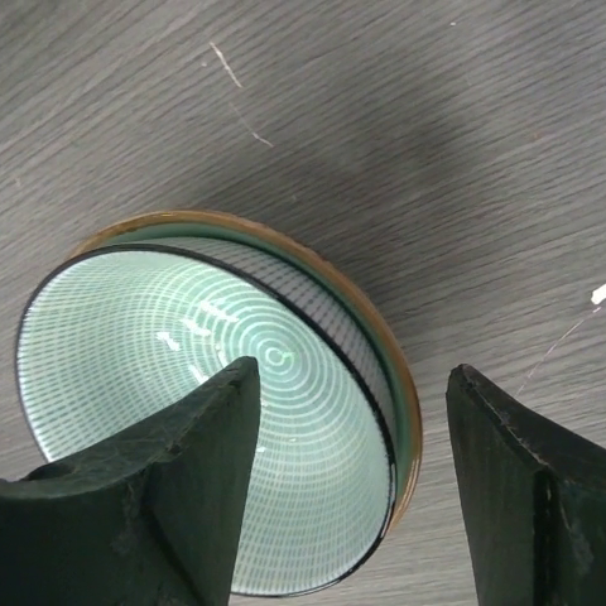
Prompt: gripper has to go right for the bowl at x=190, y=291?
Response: no

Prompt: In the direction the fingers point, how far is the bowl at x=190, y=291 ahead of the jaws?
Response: Approx. 0.026 meters.

